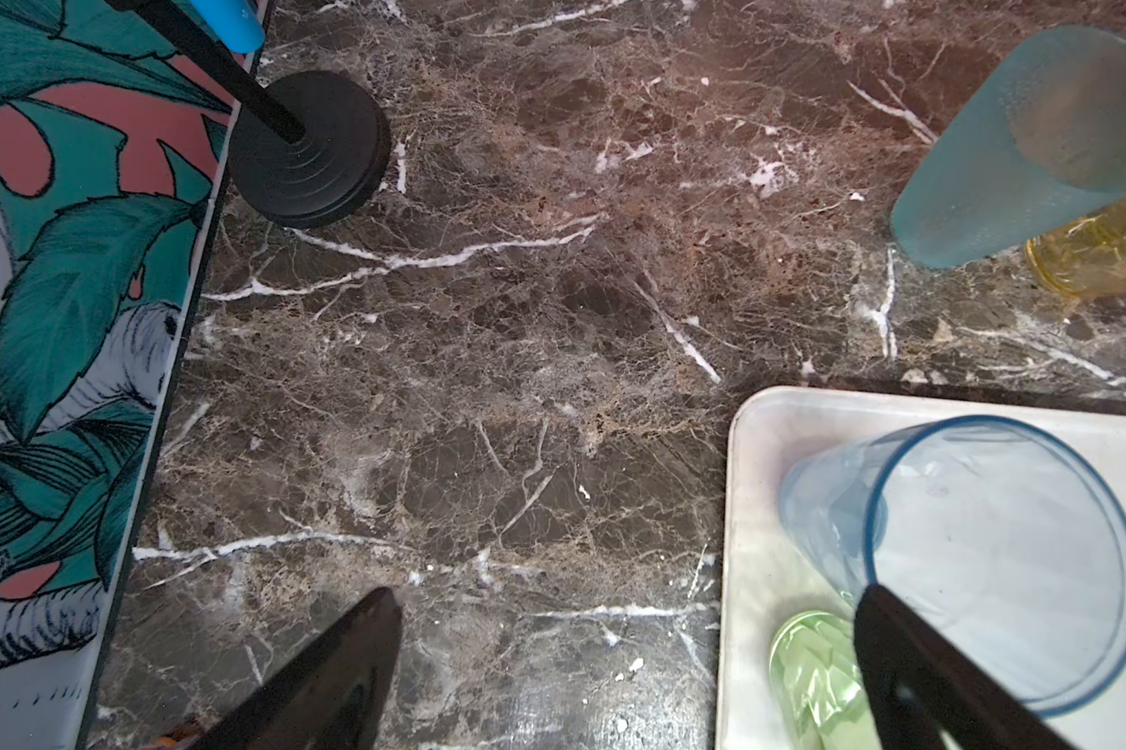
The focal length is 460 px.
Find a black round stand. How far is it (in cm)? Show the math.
Location: (308, 181)
Edge pixels: (253, 207), (368, 92)
Span in the image = √((368 − 253)² + (207 − 92)²) = 163 px
Real span ≈ 11.1 cm
Depth = focal length × real span ÷ span in the image = 460 × 11.1 ÷ 163 = 31.3 cm
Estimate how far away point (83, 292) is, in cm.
30.8
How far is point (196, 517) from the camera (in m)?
0.297
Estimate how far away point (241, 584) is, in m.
0.288
